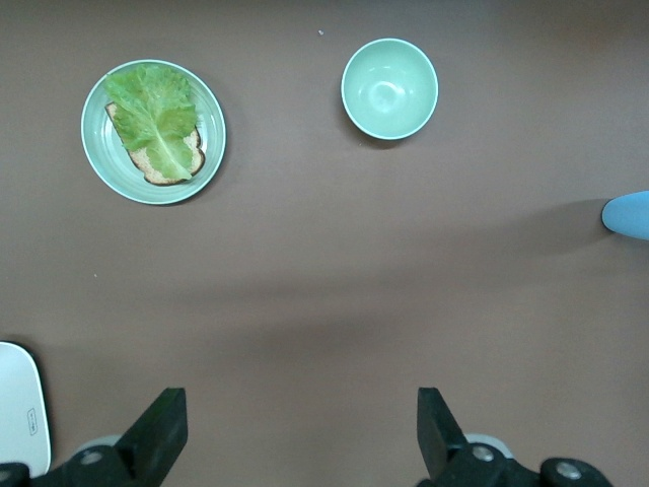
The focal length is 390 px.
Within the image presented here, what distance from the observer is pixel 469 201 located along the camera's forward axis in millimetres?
617

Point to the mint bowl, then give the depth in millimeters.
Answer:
(390, 87), 573 millimeters

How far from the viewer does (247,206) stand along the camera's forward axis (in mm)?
595

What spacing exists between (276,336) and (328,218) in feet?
0.67

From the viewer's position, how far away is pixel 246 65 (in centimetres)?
57.1

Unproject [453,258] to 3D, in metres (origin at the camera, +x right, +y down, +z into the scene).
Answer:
(0.201, 0.017, 0.626)

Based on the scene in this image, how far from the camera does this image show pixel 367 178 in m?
0.60

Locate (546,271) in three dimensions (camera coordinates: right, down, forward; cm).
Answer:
(35.7, 3.9, 63.9)

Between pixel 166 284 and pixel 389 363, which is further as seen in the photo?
pixel 389 363

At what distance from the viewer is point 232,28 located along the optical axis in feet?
1.85

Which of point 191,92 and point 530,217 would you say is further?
point 530,217

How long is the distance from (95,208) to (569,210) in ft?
2.42

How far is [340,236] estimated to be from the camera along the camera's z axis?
610 millimetres

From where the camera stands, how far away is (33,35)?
547 millimetres

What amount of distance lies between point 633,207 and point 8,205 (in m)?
0.92

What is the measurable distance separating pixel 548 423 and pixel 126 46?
900 millimetres

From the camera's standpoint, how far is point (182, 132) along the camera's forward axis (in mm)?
554
